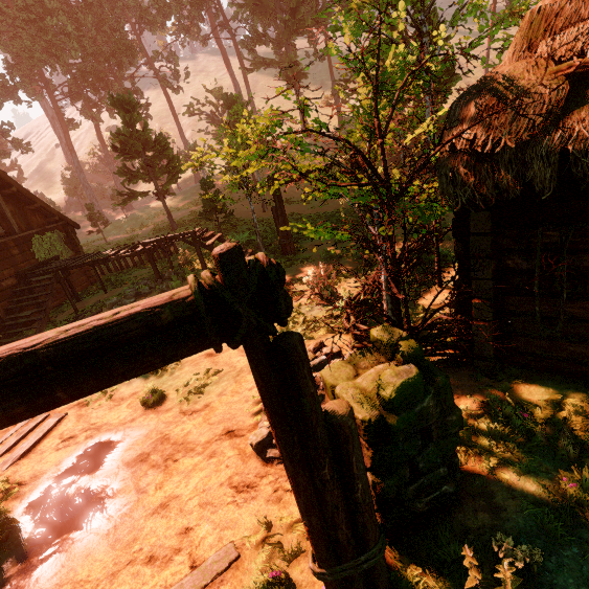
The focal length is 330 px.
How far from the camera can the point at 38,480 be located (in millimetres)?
5972

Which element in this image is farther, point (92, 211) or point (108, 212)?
point (108, 212)

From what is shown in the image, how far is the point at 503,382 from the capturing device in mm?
5459

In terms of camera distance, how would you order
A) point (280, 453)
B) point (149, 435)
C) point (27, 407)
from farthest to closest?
point (149, 435), point (280, 453), point (27, 407)

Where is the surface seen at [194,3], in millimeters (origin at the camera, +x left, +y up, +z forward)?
(11099, 32333, 36588)

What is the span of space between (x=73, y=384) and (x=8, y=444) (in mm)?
7385

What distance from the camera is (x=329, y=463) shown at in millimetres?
2539

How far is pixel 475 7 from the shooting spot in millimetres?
15088

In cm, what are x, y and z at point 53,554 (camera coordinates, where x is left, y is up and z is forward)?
(324, -350, 468)

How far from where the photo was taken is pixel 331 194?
709 centimetres

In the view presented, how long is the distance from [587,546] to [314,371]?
4342mm

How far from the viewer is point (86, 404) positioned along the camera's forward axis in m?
7.81

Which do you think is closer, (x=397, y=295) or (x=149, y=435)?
(x=397, y=295)

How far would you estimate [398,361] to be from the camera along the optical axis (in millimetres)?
3589

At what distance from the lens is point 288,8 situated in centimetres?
3677

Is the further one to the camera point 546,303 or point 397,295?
point 546,303

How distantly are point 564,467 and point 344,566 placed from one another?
3.07 m

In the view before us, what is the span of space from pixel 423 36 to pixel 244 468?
1900 cm

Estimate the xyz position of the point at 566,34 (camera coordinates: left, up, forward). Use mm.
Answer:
(-3197, 3067, 3776)

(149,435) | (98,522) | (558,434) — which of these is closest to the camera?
(558,434)

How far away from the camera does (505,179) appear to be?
414cm

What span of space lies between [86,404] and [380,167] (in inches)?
320

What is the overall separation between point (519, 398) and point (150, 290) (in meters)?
12.5
